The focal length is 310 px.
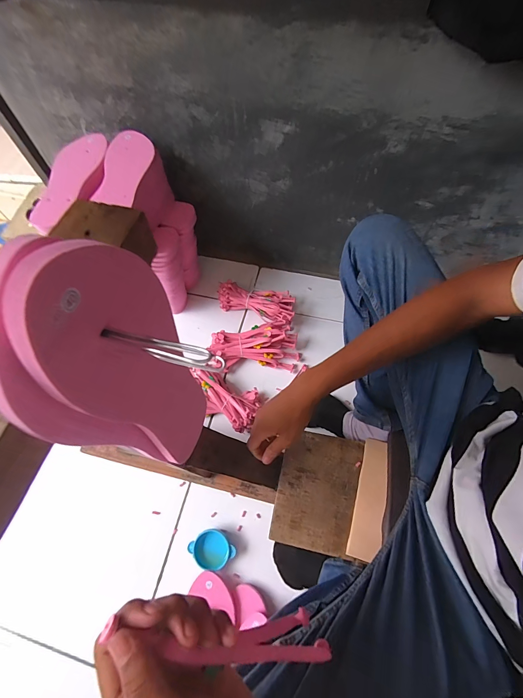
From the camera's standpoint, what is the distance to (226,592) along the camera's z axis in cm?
55.6

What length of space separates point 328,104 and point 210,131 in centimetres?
23.3

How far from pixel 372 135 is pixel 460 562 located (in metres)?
0.64

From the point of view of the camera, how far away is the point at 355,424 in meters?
0.62

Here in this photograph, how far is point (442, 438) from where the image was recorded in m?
0.41

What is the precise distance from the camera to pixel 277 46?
0.47 m

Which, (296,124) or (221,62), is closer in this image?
(221,62)

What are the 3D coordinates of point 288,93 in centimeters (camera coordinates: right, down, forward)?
(4.6, -43.3, 52.2)

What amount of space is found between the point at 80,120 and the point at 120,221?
0.66 metres

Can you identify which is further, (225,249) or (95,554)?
(225,249)

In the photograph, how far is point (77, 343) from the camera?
0.15 m

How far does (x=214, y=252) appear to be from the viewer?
897 mm

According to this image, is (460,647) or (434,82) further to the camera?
(434,82)

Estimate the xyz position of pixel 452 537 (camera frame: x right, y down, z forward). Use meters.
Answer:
(0.217, 0.215, 0.351)

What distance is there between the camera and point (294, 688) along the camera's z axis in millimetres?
249

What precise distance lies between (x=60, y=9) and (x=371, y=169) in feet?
1.90

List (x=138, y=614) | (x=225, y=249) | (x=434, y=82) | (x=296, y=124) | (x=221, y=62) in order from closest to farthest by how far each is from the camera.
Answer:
(x=138, y=614), (x=434, y=82), (x=221, y=62), (x=296, y=124), (x=225, y=249)

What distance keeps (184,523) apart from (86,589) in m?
0.22

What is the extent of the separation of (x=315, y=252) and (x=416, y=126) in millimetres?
343

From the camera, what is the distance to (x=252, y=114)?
1.849 ft

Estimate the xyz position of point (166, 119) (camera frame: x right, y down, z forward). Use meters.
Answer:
(-0.188, -0.455, 0.610)

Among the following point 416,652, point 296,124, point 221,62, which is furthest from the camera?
point 296,124

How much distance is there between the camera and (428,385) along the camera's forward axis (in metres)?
0.45
